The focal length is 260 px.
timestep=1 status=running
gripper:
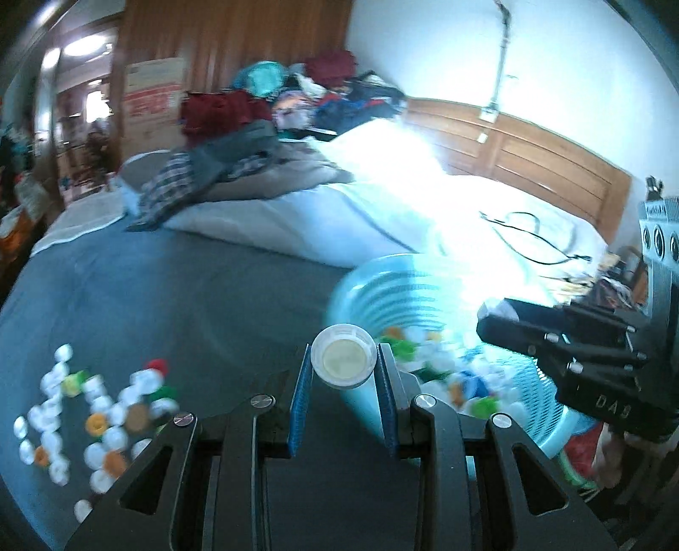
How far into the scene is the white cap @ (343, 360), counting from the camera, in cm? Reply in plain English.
About 11.2 centimeters.
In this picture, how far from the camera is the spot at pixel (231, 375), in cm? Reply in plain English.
Maybe 29.4 centimeters.
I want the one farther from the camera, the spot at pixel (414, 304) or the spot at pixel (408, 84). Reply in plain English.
the spot at pixel (408, 84)
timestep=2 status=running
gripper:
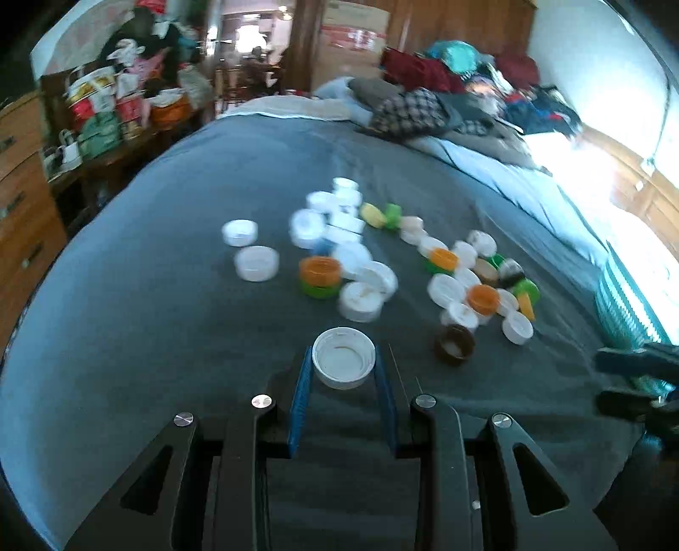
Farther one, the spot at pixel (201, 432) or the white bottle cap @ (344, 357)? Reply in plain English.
I'd go with the white bottle cap @ (344, 357).
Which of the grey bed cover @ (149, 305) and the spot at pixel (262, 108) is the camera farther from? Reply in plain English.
Farther: the spot at pixel (262, 108)
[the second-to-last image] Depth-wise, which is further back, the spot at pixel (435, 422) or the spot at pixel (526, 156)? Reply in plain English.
The spot at pixel (526, 156), I'd say.
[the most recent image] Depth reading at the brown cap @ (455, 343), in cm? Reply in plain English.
I'd say 17.0 centimeters.
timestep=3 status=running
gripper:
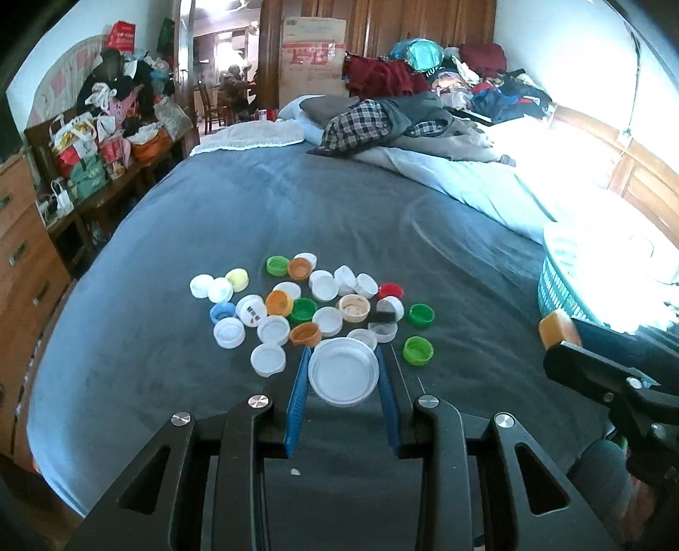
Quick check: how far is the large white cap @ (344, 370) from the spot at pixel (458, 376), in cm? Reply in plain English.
It's about 18.1 centimeters.
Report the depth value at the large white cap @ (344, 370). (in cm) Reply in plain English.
It's roughly 10.7 centimeters from the lens.
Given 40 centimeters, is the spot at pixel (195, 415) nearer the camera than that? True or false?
true
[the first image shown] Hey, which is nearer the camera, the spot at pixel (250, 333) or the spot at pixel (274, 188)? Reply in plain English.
The spot at pixel (250, 333), by the look of it.
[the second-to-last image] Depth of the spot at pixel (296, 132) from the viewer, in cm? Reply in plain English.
Somewhere near 52.5 centimeters.
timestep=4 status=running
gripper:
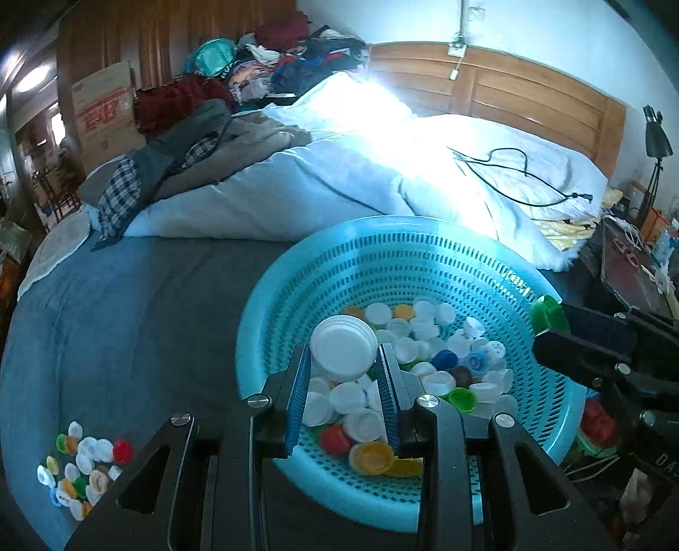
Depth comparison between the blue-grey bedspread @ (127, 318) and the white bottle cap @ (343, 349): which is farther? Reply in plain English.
Looks like the blue-grey bedspread.
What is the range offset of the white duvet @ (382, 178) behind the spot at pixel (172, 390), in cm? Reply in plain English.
19.0 centimeters more distance.
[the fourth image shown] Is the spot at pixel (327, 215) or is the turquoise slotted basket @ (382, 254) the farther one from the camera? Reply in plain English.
The farther one is the spot at pixel (327, 215).
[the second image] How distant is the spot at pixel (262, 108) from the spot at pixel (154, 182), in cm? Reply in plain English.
It comes to 60.0 centimeters.
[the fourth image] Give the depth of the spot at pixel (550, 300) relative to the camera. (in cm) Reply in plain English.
It's about 9.7 centimeters away.
